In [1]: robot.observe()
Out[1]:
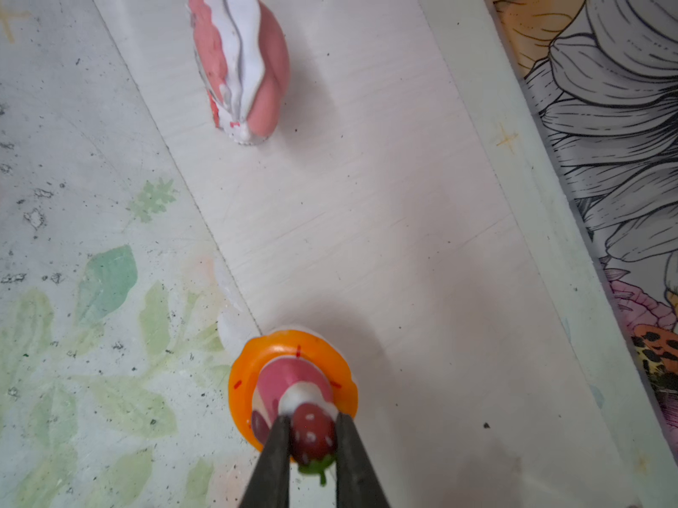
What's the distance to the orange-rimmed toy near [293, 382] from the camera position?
9.8 cm
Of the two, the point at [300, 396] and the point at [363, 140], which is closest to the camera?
the point at [300, 396]
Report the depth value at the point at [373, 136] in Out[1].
18.9 cm
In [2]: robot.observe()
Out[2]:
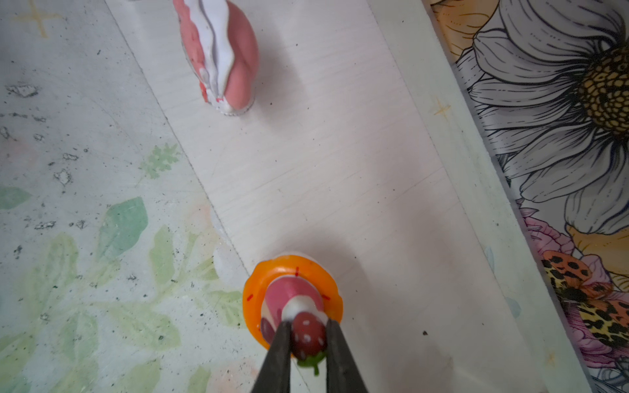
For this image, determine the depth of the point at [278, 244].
15.6 cm
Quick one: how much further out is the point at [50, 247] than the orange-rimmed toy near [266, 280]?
5.3 cm
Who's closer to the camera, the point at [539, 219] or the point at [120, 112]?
the point at [120, 112]
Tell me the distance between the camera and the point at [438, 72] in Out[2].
31.2 cm
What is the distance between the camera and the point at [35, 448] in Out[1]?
14.9 cm
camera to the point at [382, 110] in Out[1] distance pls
19.4 cm
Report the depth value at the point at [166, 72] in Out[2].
14.5 cm
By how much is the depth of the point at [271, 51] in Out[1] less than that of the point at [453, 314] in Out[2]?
8.5 cm
